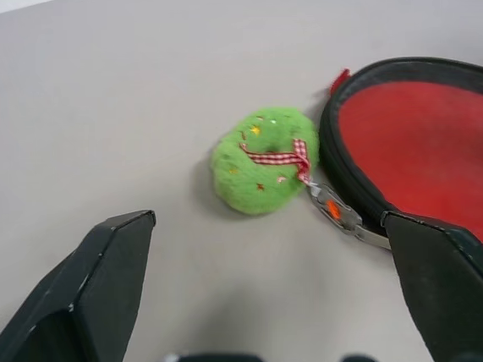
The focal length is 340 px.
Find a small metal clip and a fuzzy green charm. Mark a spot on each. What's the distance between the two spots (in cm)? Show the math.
Small metal clip: at (341, 215), depth ≈ 17.6 cm
Fuzzy green charm: at (255, 188), depth ≈ 16.9 cm
Difference in the image plane ≈ 4.8 cm
Depth difference = 17.6 - 16.9 = 0.7 cm
Total distance = √(difference in the image plane² + depth difference²) = √(4.8² + 0.7²) = 4.9 cm
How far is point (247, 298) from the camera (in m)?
0.147
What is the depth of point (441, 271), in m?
0.074
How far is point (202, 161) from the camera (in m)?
0.204
